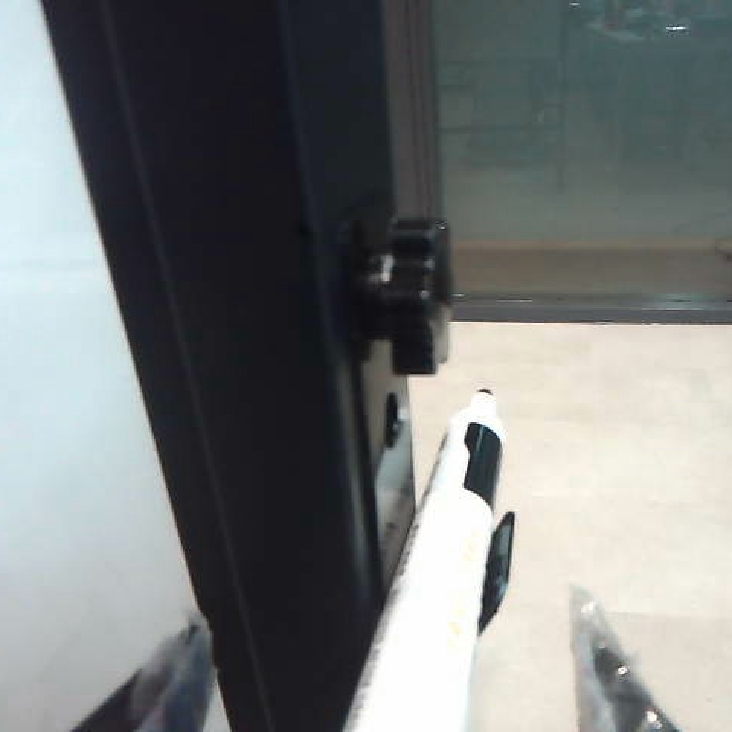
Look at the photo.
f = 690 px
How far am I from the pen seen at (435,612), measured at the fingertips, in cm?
The straight-line distance between the gripper tips and the pen seen at (435,612) is 0.9 cm.

